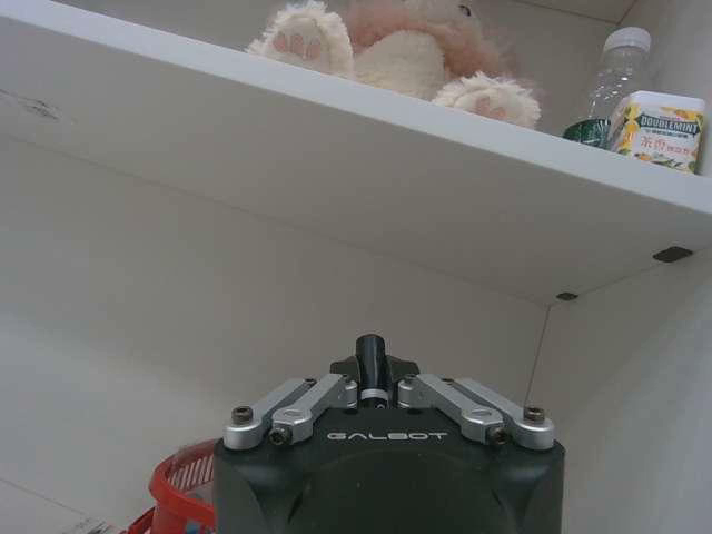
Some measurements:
how much farther the point at (18, 35) is than the point at (511, 142) (cm) = 4.6
camera depth of the pink plush bear seen at (389, 46) (cm) = 37.9
depth at the slim black pen seen at (372, 364) (cm) = 19.3
d(the pink plush bear seen at (389, 46), the slim black pen seen at (372, 364)) (cm) = 30.3
